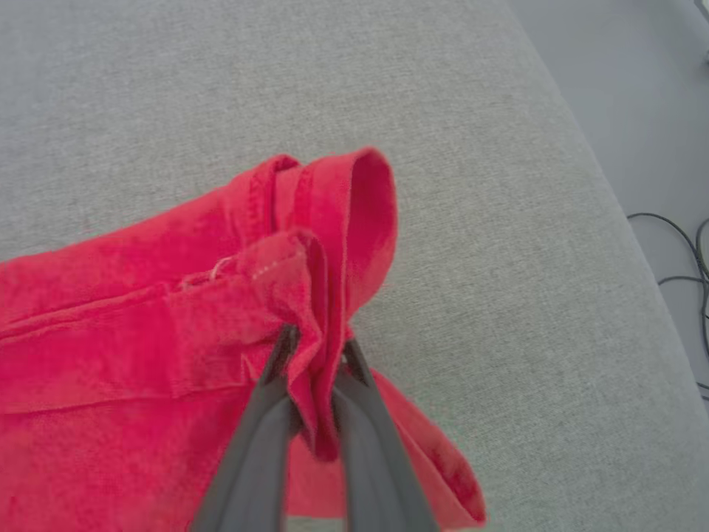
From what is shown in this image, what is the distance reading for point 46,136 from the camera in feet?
0.59

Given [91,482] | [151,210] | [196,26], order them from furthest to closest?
[196,26]
[151,210]
[91,482]

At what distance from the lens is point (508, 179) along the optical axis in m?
0.22

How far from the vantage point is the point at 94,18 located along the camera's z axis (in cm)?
21.5

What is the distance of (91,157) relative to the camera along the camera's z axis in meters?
0.18

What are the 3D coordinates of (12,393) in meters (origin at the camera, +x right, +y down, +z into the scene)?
(-0.140, 0.053, 0.132)

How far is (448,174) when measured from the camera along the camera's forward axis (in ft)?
0.71

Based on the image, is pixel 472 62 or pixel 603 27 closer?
pixel 472 62

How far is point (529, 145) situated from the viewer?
22.5cm

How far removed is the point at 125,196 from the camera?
176 millimetres

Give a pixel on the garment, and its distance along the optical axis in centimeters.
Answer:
(61, 333), 13.7 centimeters

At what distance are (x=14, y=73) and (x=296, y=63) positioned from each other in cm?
17.2

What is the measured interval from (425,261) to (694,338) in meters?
0.68

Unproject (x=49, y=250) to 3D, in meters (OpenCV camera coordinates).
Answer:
(-0.149, -0.007, 0.162)

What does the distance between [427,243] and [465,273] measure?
0.03 meters

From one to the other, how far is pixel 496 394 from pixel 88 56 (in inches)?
11.98

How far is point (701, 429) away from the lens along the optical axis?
7.61 inches

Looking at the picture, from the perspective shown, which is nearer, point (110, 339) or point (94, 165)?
point (110, 339)
